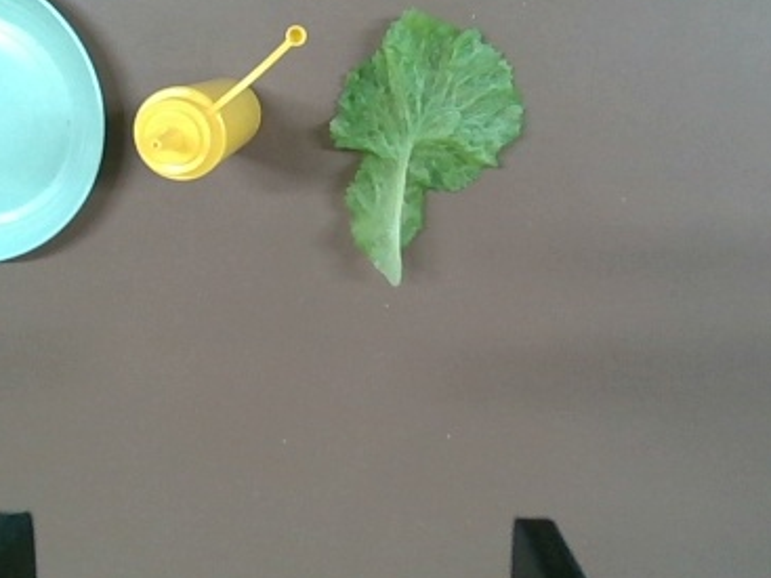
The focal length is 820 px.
How far are you from the yellow squeeze bottle at (192, 127)? Measure from the fingertips. Report lengths in centimeters.
Answer:
26.9 centimeters
Work out how far the green lettuce leaf at (429, 112) is from the camera's viewpoint. Report lengths in centimeters.
Answer:
52.5 centimeters
Gripper needs to face the green lettuce leaf at (429, 112). What's the shift across and up/down? Report lengths in centimeters.
Answer:
7.5 centimeters to the right, 10.0 centimeters up
